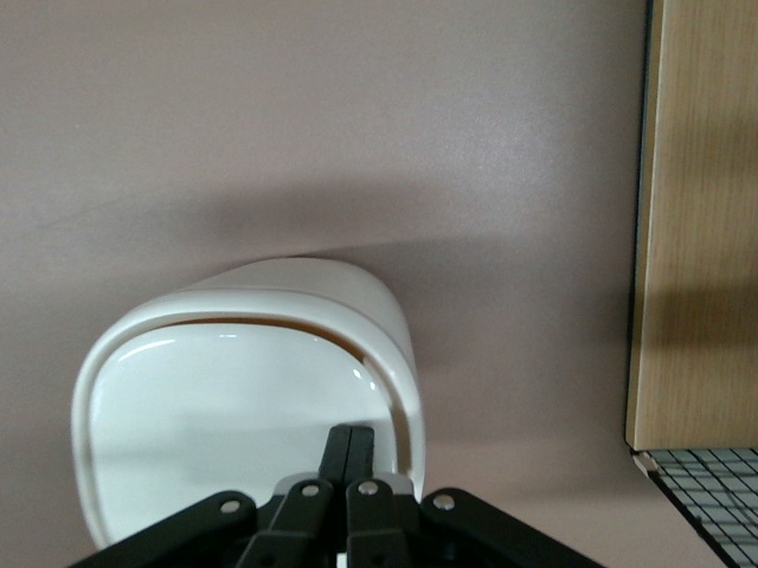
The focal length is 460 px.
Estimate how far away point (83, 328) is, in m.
0.305
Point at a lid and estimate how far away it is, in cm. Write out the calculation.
Pixel: (204, 408)
Edge pixels: (89, 446), (372, 376)
Span in the image = √((372 − 89)² + (446 − 376)²) = 292 px
Real span ≈ 10.7 cm
Distance = focal length × real span ÷ span in the image = 460 × 10.7 ÷ 292 = 16.9 cm
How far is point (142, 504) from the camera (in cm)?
16.9
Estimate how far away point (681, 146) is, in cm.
24.9
